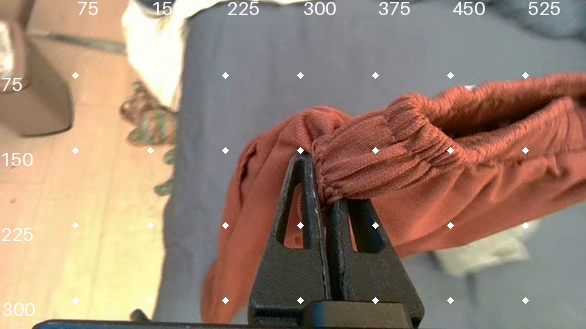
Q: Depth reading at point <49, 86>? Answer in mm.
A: 973
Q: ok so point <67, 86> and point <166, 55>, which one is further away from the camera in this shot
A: point <67, 86>
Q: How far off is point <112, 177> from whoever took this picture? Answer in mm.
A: 1088
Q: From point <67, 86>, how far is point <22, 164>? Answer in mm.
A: 329
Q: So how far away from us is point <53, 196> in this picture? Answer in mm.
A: 1026
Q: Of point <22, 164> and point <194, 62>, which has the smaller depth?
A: point <194, 62>
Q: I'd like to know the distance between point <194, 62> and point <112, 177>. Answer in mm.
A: 664
